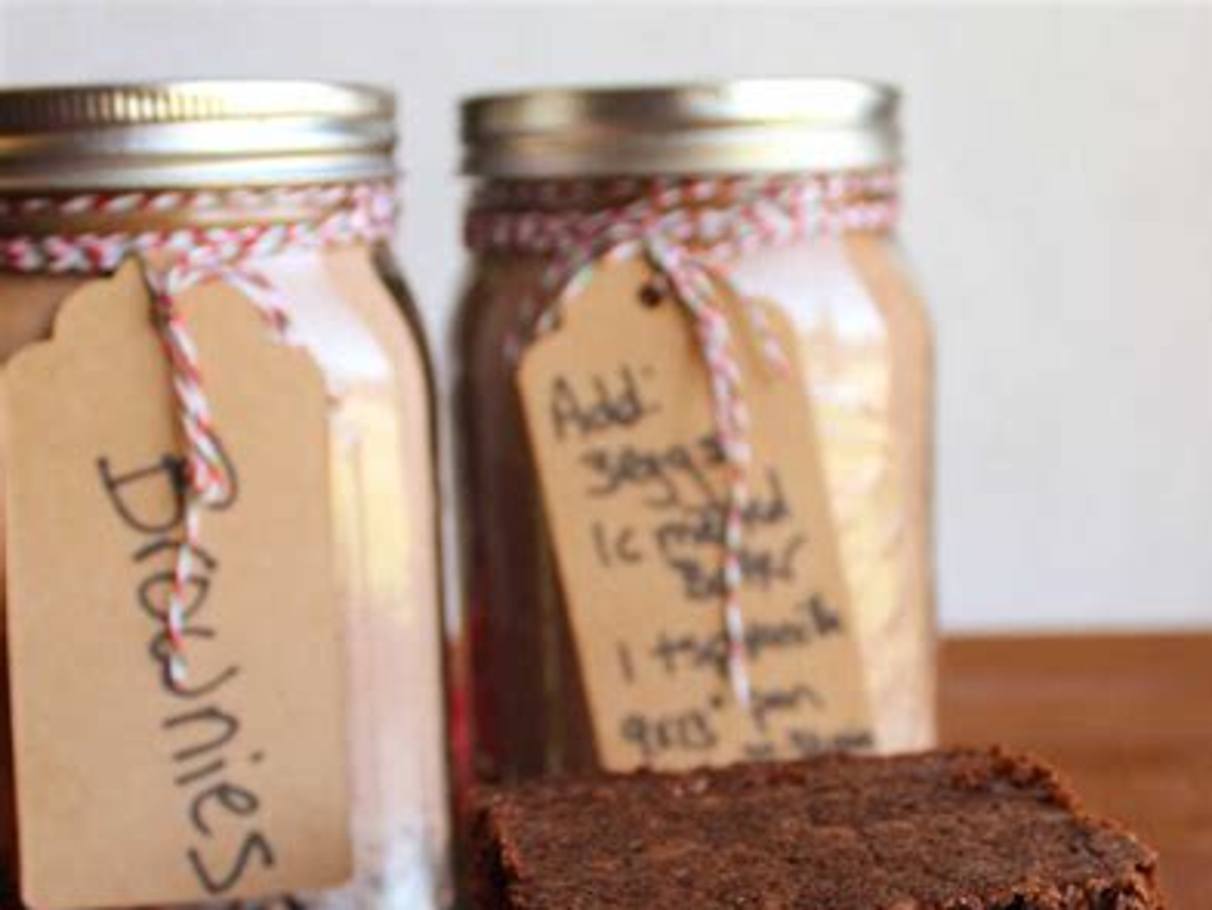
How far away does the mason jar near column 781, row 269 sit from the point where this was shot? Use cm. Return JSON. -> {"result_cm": 65.3}
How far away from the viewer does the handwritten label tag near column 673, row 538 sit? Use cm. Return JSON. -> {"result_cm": 66.3}
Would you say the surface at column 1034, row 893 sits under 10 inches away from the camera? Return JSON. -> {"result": false}
